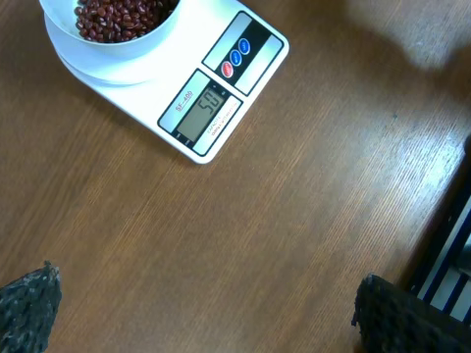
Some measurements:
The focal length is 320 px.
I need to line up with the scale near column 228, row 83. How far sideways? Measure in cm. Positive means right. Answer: +1.4
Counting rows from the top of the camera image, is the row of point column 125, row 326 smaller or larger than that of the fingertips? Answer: Larger.
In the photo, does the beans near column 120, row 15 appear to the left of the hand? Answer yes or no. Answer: Yes.
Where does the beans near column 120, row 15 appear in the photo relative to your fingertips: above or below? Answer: Above.
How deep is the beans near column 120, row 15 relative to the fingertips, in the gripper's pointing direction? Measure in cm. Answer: 23.7
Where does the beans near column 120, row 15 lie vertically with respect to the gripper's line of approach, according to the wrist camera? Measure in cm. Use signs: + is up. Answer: +7.8
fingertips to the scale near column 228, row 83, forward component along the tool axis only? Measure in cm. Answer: 24.6
